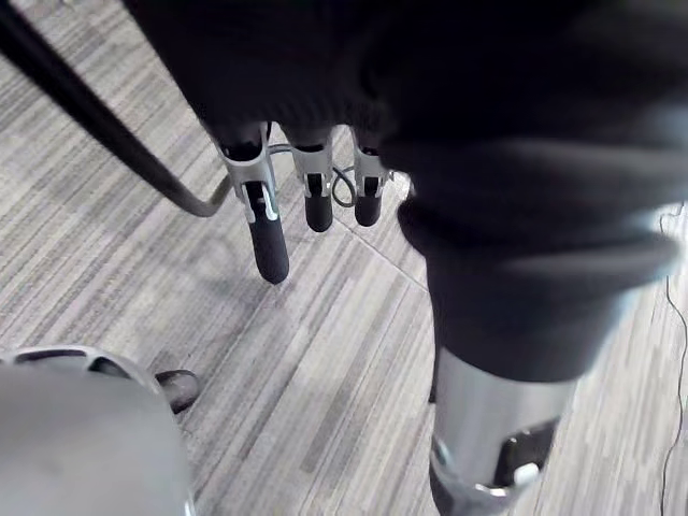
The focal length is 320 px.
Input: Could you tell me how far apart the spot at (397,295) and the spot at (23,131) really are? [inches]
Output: 28.5 in
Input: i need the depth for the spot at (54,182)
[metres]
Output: 0.510 m
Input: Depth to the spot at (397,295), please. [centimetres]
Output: 75.3 cm
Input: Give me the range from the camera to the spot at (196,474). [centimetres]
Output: 53.8 cm
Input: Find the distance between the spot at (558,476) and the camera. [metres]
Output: 0.938 m
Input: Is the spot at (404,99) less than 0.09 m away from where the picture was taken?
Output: yes
